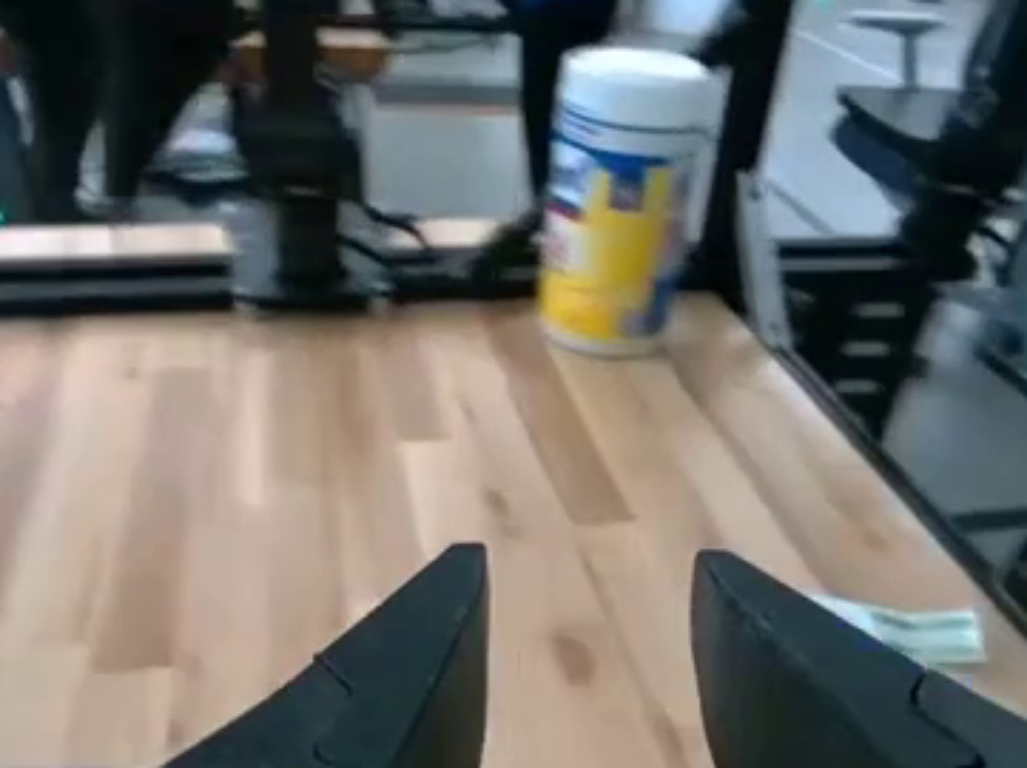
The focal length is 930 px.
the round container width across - 10.2 cm
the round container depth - 61.6 cm
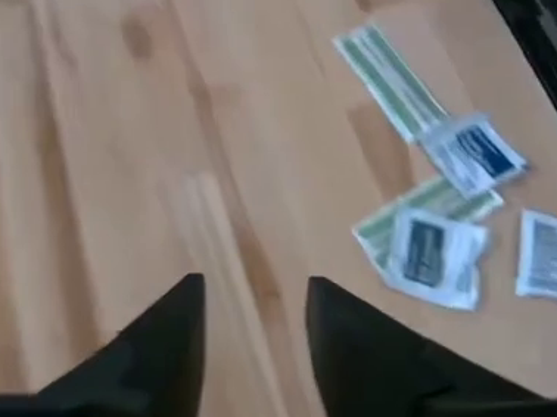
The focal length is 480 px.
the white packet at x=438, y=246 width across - 5.0 cm
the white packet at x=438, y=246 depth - 27.8 cm
